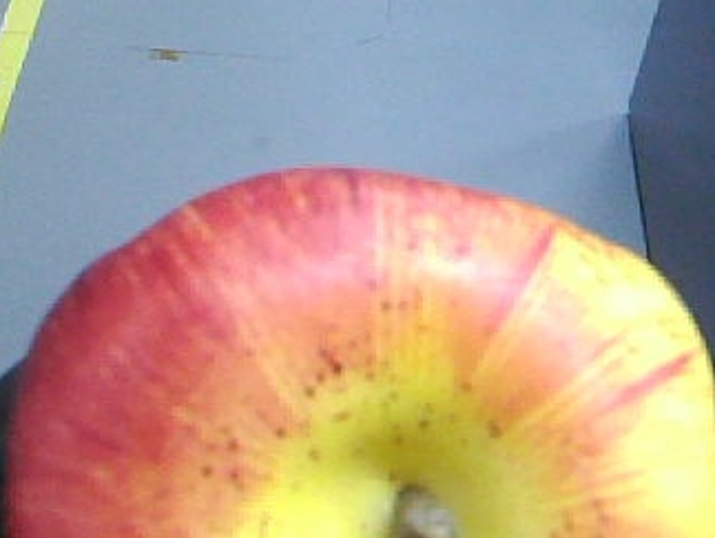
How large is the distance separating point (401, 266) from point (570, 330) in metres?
0.015

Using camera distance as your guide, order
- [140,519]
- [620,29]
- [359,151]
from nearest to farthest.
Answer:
[140,519] < [359,151] < [620,29]

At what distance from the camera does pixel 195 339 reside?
0.092 m

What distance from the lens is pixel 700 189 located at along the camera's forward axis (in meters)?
1.264

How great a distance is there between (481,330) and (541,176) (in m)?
1.514

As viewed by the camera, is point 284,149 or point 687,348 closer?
point 687,348

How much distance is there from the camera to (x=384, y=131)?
5.337 ft

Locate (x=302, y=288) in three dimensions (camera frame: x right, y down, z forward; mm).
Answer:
(-5, 2, 93)

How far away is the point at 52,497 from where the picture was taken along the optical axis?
9.2cm

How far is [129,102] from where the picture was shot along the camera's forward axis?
165.7 centimetres

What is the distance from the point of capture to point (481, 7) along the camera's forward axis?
177.9 centimetres

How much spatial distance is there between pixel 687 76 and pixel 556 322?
131.5 centimetres

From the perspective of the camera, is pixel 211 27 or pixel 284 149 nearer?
pixel 284 149

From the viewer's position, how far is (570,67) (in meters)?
1.702

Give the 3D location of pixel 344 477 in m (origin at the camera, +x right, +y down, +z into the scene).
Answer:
(-0.001, 0.017, 0.094)

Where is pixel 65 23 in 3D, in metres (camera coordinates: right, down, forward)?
(-0.474, -0.399, 1.757)

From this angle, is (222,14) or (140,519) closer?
(140,519)

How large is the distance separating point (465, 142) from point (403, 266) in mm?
1541

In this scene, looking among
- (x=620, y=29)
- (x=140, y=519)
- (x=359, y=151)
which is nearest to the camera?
(x=140, y=519)

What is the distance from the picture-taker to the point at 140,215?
1.533m

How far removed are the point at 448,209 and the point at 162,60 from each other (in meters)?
1.671

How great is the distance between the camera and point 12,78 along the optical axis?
169.0 cm

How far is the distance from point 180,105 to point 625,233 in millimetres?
688
